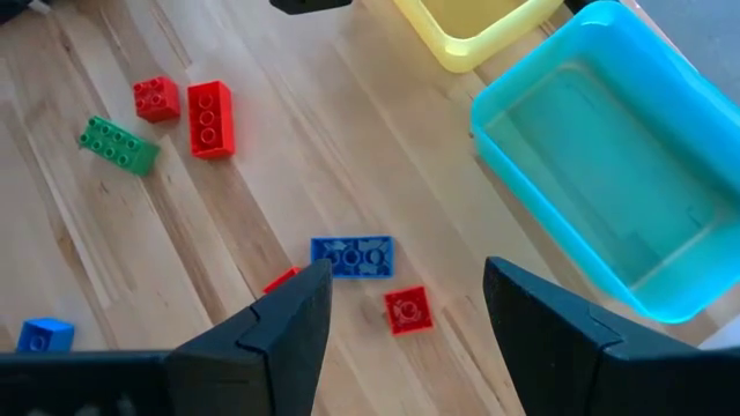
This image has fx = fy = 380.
Input: Left or right: which way must the jaws travel to line up with the red block @ (209, 96)? Format: JSON
Output: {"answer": "left"}
Input: Say the move that gets the fingers lined up with the teal bin @ (607, 127). Use centimetres. Roughly is fine. Format: JSON Use signs: + is right and down.
Output: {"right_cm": 18, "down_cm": -1}
Input: How much farther forward along the gripper's axis is the teal bin @ (607, 127) than the fingertips? Use centimetres. Roughly is fine. Format: JSON
Output: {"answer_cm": 21}
Input: Would you say the blue block @ (361, 254) is less than 30 cm from the gripper's fingertips? Format: JSON
Output: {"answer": true}
Input: From the tips of the fingers, how far forward along the approach axis is the red block @ (209, 96)? Use centimetres. Roughly is fine. Format: JSON
Output: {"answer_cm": 25}
